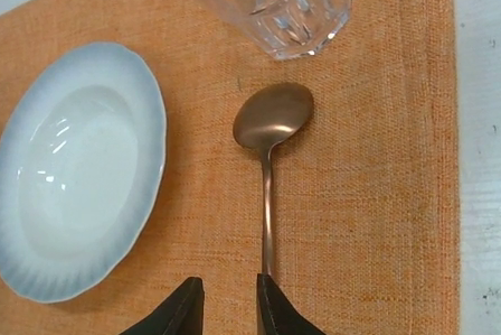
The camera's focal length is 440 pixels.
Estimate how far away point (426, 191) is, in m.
0.204
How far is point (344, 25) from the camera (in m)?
0.246
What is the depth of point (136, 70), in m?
0.282
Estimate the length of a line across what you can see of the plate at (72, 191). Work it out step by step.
Actual span ≈ 17.6 cm
Edge pixels: (27, 297), (126, 48)
Span in the image = √((126 - 27)² + (297 - 48)²) = 268 px
